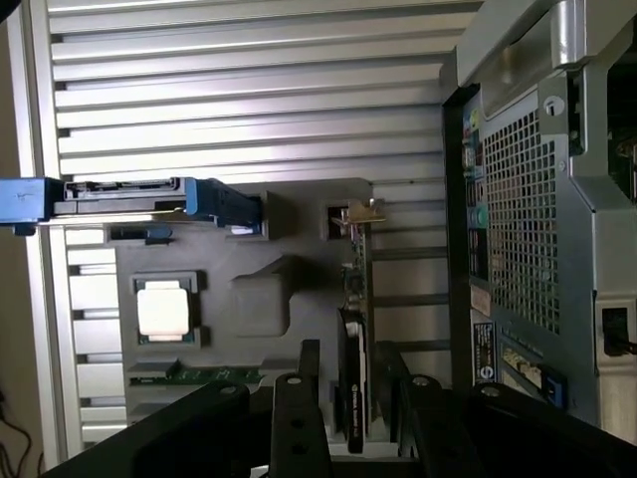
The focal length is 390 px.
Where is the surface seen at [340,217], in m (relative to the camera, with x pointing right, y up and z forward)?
(0.017, 0.019, 0.294)

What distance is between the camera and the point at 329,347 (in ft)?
1.08

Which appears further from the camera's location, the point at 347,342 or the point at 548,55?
the point at 347,342

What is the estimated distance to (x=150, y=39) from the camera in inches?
13.04

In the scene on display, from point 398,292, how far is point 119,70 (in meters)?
0.31

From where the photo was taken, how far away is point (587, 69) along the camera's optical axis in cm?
16.5

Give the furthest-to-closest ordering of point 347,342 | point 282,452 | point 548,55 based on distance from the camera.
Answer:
point 347,342, point 548,55, point 282,452

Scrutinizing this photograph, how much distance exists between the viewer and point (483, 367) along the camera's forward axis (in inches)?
12.23

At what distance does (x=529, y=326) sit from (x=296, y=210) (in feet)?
0.62

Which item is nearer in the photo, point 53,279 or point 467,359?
point 467,359

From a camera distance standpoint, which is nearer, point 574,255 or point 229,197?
point 574,255

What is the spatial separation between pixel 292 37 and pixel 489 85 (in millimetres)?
164

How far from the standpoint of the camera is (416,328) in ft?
1.09

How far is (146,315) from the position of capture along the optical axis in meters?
0.32

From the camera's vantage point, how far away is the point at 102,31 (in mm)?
334

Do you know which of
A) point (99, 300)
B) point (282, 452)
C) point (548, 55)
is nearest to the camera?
point (282, 452)

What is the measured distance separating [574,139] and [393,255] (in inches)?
7.01

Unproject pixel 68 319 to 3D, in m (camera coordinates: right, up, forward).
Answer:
(-0.224, -0.068, 0.347)

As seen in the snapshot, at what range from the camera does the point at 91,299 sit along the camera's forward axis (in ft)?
1.13

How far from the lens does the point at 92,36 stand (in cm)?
33.6

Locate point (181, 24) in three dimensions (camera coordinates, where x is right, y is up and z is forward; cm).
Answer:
(-11.5, 18.6, 32.9)

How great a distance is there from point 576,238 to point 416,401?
11.8 centimetres

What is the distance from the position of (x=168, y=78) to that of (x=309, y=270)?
0.20 metres
